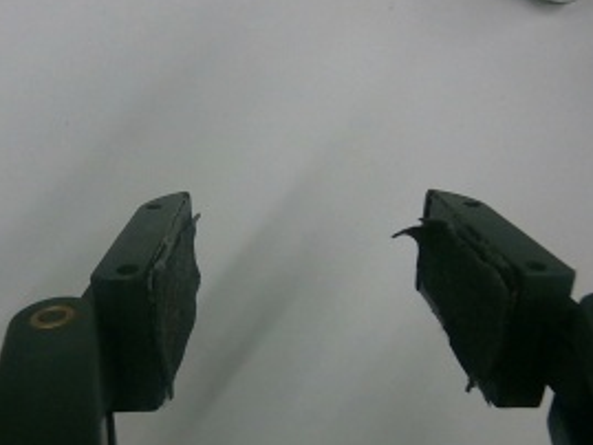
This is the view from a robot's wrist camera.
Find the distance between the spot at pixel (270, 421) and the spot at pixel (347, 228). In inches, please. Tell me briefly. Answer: roughly 2.7 inches
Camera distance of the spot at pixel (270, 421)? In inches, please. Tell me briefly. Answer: Roughly 5.8 inches from the viewpoint.
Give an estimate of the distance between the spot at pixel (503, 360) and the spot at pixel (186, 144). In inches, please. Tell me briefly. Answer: Roughly 4.7 inches.
